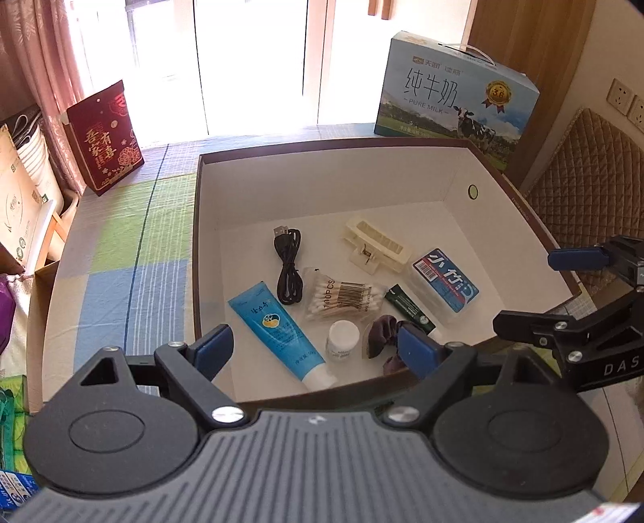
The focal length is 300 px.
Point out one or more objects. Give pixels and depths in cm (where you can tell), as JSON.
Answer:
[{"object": "red gift bag", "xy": [105, 137], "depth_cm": 34.3}, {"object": "blue tube", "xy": [278, 328], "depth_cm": 28.4}, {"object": "milk carton box", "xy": [455, 101], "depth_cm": 42.7}, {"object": "quilted chair", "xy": [592, 177]}, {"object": "brown-rimmed white box", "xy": [195, 250], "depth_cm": 21.6}, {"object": "checked tablecloth", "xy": [121, 258], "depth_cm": 33.3}]

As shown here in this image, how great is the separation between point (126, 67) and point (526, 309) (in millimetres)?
1682

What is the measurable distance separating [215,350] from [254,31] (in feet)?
5.054

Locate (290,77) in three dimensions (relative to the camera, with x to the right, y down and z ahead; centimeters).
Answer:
(-13.8, -94.8, 138.7)

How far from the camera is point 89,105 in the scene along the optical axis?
28.9cm

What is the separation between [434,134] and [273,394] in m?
0.498

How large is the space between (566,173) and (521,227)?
66.2 cm

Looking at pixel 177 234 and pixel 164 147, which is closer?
pixel 177 234

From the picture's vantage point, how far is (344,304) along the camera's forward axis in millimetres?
290

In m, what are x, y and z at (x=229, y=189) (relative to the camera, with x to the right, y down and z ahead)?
(-0.097, -0.075, 0.323)

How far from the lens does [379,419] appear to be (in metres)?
0.060

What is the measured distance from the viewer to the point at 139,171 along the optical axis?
43.6 cm

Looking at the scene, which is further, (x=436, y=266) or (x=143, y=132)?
(x=143, y=132)

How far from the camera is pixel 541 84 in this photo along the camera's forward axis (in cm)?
55.2

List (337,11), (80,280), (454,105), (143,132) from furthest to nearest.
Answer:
(143,132)
(337,11)
(454,105)
(80,280)

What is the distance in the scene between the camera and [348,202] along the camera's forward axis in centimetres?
38.8

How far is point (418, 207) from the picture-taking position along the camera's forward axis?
16.47 inches

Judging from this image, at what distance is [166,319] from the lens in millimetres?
293
